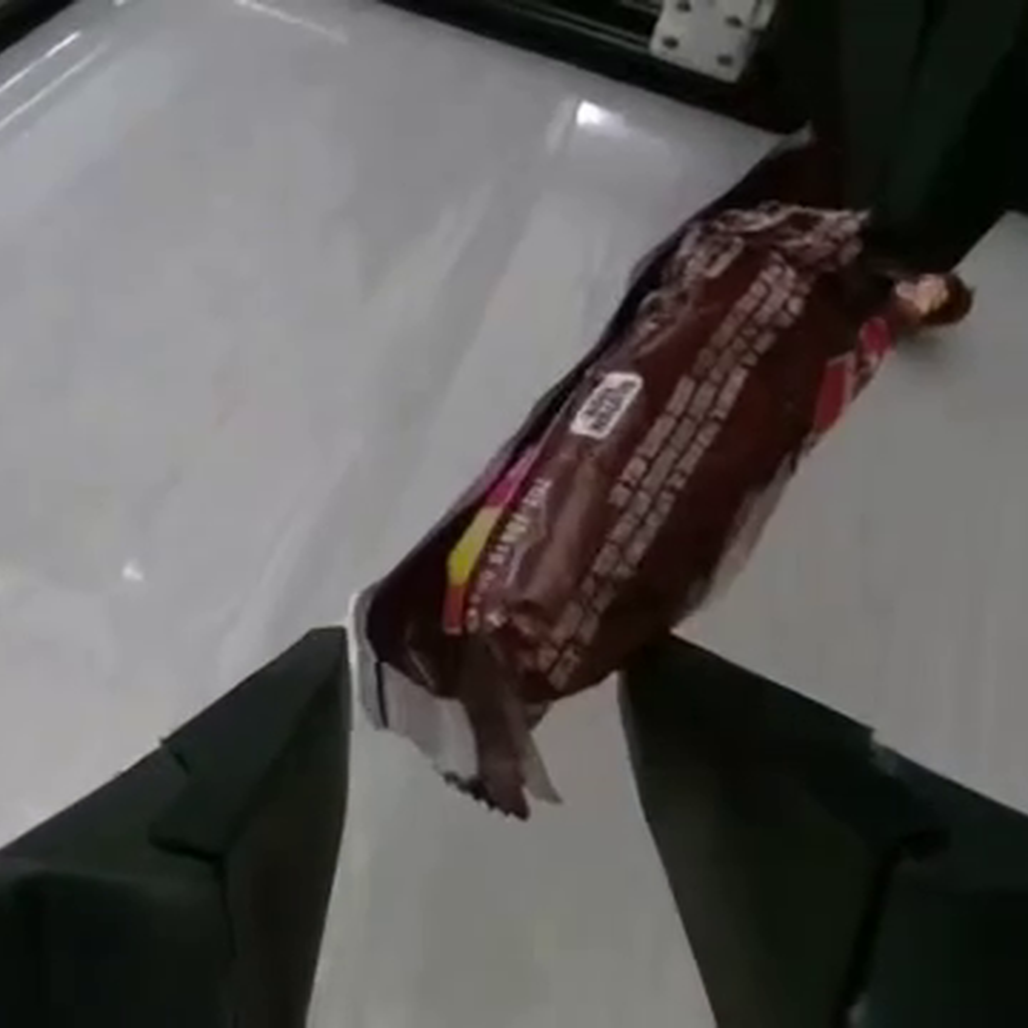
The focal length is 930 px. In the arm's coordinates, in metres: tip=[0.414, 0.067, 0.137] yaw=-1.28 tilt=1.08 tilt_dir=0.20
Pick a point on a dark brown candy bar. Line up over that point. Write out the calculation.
Dark brown candy bar: at (652, 486)
Going straight down, the gripper lands at: (487, 685)
Gap right in the image ≈ 0.010 m
Gap up in the image ≈ 0.004 m
Image right, in the arm's axes = (cos(yaw), sin(yaw)) = (cos(-1.28), sin(-1.28)) = (0.287, -0.958)
Image up, in the arm's axes = (-sin(yaw), cos(yaw)) = (0.958, 0.287)
Move = gap right × image right + gap up × image up = 0.010 × (0.287, -0.958) + 0.004 × (0.958, 0.287) = (0.007, -0.008) m
New position = tip + move = (0.414, 0.067) + (0.007, -0.008) = (0.421, 0.059) m
Length of the move = √(0.007² + (-0.008)²) = 0.011 m
Lined up already (within 0.02 m)? 0.011 < 0.02, so yes
